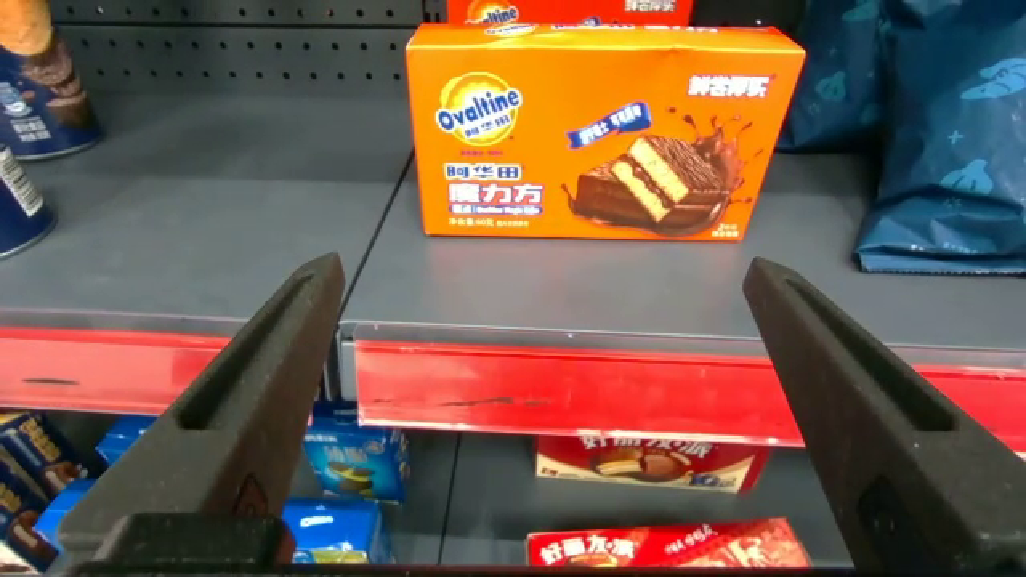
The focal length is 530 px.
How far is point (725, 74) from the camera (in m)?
0.24
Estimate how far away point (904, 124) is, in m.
0.29
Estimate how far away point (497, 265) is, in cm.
28.0
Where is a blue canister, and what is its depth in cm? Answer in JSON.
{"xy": [48, 122], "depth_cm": 35.7}
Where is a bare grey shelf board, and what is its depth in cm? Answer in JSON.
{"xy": [510, 505], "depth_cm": 62.6}
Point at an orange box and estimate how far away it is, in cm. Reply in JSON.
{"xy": [597, 129], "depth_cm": 26.1}
